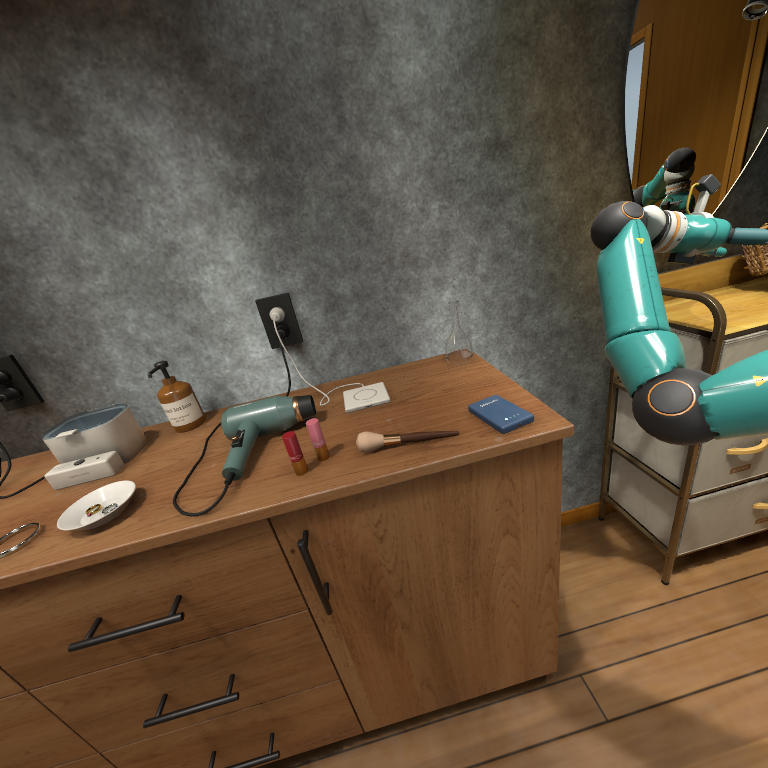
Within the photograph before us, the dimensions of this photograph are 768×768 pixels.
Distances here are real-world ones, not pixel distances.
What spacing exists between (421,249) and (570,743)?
120.4 centimetres

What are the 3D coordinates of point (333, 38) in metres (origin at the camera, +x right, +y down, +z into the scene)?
(-0.098, -0.671, 0.659)

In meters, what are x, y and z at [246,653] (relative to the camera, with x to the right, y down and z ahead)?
(-0.259, 0.507, 0.638)

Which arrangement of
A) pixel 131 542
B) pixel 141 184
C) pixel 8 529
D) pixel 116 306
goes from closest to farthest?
pixel 131 542 < pixel 8 529 < pixel 141 184 < pixel 116 306

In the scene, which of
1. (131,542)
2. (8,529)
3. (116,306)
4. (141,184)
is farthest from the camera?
(116,306)

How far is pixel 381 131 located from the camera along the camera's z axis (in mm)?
728

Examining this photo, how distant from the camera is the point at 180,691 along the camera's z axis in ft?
2.13

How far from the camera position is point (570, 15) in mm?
704

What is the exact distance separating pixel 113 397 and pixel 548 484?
1.01 meters

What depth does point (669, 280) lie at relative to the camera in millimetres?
945

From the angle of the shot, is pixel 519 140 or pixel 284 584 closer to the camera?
pixel 284 584

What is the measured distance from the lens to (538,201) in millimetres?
834

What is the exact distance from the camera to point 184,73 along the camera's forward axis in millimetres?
644

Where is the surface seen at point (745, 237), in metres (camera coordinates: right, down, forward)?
(0.523, -0.212, 0.491)

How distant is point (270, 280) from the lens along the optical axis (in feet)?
2.64

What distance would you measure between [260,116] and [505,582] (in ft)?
3.48

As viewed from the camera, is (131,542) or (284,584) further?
(284,584)

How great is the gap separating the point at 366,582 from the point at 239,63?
1.01m

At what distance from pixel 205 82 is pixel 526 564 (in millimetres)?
1126

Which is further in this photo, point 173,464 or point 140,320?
point 140,320

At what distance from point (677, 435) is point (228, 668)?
837mm

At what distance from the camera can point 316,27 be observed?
2.129ft

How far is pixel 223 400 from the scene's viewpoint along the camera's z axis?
898mm
